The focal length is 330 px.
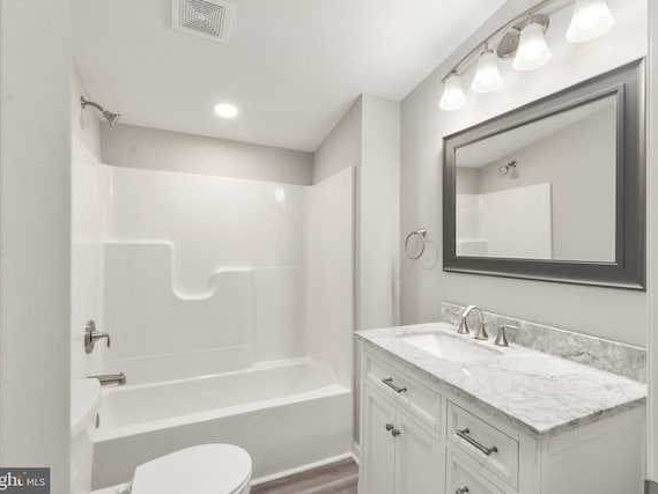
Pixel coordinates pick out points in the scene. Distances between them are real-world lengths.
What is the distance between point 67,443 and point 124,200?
2387mm

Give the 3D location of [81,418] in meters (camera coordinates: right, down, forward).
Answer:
(-0.71, 0.49, 0.96)

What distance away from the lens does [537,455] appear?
2.51 feet

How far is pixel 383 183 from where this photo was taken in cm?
220

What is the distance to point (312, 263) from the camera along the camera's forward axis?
9.32ft

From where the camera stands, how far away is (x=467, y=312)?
155 centimetres

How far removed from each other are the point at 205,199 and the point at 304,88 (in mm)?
1183

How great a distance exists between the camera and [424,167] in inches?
80.0

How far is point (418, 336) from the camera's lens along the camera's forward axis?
5.35 feet

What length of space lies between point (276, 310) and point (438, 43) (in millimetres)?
2275

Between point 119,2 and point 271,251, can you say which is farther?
point 271,251

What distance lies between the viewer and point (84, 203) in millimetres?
1961

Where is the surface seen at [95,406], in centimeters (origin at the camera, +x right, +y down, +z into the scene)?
(-75, 51, 107)

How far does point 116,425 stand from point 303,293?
1.60m

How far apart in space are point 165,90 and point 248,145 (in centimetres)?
83

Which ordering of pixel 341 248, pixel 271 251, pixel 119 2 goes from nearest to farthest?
pixel 119 2
pixel 341 248
pixel 271 251

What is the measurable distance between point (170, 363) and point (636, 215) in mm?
2839

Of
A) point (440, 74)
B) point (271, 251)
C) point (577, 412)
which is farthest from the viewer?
point (271, 251)

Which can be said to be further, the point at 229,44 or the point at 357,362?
the point at 357,362

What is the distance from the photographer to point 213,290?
8.74 ft

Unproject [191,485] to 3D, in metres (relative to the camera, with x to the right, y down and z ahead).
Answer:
(-0.53, 0.93, 1.29)

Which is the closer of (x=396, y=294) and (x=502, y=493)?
(x=502, y=493)

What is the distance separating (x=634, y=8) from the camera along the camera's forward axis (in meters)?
1.04
